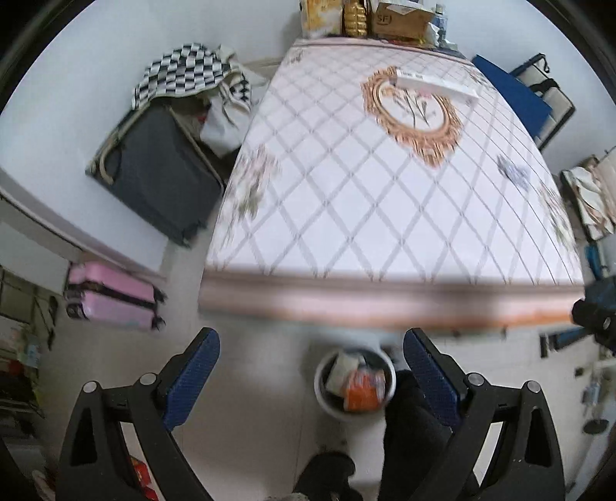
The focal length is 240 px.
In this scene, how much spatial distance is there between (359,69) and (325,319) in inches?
22.85

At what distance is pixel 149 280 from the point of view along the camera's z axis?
1041 mm

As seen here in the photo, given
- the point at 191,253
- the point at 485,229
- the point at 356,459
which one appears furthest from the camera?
the point at 191,253

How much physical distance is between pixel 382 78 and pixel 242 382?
1.125m

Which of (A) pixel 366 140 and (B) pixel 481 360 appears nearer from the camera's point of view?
(A) pixel 366 140

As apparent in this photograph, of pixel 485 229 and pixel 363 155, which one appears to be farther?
pixel 363 155

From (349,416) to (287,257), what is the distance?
0.560m

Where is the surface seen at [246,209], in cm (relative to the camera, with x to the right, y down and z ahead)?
(-8.7, -7.1, 30.8)

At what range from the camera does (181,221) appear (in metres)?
0.992

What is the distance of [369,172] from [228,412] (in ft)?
3.323

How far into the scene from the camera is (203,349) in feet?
0.299

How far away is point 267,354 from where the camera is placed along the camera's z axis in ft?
2.946

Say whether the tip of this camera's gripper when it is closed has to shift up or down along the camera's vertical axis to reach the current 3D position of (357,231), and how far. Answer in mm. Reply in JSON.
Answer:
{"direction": "up", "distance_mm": 70}

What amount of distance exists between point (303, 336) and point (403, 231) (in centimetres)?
73.7

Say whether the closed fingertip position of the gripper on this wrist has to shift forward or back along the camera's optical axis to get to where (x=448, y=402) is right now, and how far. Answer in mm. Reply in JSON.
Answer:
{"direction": "back", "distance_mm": 69}

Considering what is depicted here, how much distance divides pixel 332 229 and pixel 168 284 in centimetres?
110.0

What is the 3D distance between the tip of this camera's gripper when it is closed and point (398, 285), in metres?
0.155

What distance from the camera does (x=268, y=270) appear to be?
0.275 m

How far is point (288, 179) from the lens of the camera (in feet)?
1.040

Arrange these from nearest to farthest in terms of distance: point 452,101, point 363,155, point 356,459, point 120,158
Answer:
point 363,155
point 452,101
point 120,158
point 356,459

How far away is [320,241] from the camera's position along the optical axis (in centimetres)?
27.9

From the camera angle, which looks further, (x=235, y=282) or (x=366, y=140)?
(x=366, y=140)

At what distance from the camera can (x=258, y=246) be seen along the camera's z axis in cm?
28.7

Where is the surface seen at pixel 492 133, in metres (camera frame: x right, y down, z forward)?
(0.376, -0.264, 0.323)

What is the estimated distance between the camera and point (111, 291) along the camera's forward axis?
0.690 meters

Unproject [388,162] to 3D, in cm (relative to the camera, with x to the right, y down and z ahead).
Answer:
(11.4, -14.3, 30.9)

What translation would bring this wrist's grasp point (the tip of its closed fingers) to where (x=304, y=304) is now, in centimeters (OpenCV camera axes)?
(-0.6, 1.2, 12.7)
